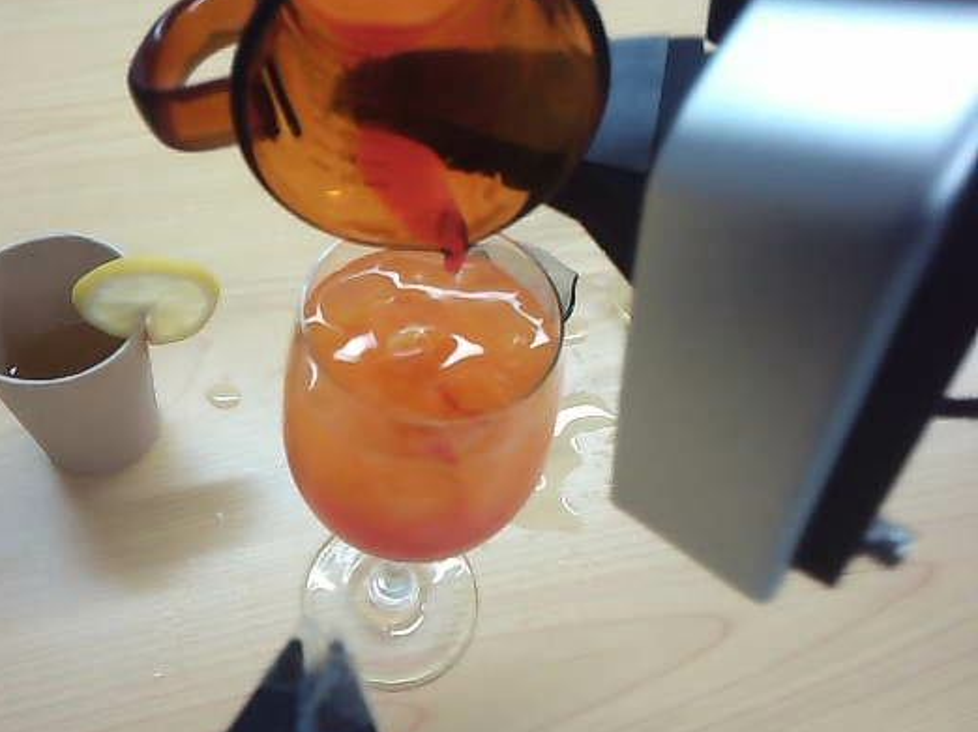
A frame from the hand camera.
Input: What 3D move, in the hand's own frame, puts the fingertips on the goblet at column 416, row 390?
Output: right: 1.4 centimeters, down: 3.0 centimeters, forward: 10.5 centimeters
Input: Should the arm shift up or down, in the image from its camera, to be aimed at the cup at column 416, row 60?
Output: up
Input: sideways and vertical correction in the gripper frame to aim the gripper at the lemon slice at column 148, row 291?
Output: left: 8.6 centimeters, down: 6.2 centimeters
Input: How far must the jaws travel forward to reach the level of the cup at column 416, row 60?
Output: 8.4 centimeters
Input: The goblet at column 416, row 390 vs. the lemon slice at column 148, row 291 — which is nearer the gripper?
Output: the goblet
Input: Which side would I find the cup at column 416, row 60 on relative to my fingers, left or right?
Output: right
